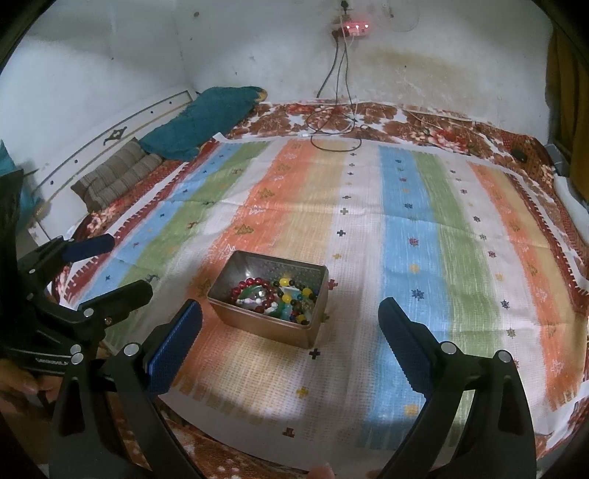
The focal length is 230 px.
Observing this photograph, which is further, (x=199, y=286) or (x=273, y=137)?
(x=273, y=137)

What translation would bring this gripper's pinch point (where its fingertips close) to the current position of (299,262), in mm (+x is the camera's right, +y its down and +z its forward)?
(7, -9, 168)

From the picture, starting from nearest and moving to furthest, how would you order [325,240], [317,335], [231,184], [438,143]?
[317,335] → [325,240] → [231,184] → [438,143]

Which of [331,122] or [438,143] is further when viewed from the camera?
[331,122]

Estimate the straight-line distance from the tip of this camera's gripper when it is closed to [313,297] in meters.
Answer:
0.184

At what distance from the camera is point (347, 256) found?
37.8cm

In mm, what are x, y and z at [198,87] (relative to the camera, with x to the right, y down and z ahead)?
(-581, -936, 1053)

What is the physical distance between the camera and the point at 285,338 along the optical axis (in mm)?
264

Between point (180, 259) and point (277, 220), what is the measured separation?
0.691 feet

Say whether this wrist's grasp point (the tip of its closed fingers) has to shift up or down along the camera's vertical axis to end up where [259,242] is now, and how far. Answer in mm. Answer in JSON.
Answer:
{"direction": "up", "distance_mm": 35}

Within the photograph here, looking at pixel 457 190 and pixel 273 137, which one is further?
pixel 273 137

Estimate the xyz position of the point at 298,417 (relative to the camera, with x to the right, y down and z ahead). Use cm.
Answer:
(0.5, 19.9, 20.0)

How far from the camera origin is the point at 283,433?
0.609 ft

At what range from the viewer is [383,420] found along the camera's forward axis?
183 millimetres

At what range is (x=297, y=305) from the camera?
0.313 metres

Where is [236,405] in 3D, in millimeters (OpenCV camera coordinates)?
(-69, 196, 213)

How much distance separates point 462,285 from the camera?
0.300 meters

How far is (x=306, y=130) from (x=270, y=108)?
34.4 cm

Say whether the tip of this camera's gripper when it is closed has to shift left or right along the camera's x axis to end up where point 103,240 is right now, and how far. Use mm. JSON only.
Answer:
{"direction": "left", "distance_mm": 185}

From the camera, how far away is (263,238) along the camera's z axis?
1.403 ft

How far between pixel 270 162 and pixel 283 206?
0.230 meters

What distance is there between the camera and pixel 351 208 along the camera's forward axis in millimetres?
455

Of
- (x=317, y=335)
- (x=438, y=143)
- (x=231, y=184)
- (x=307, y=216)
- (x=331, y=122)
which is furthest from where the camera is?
(x=331, y=122)

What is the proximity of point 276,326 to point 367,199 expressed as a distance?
1.149 ft

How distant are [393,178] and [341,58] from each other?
71.5cm

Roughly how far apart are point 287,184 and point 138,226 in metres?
0.418

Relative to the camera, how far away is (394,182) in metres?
0.517
